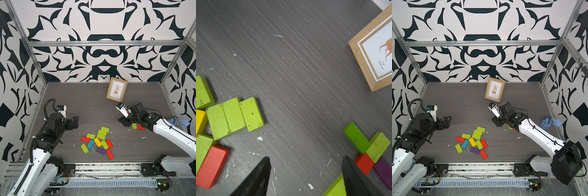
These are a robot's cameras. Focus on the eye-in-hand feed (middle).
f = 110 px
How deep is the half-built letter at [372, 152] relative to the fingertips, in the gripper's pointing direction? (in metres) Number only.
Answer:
0.095
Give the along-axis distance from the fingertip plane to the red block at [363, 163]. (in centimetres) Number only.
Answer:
8.0
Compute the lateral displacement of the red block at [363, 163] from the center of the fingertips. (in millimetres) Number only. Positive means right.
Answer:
+109
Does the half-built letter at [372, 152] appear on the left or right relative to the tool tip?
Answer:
right
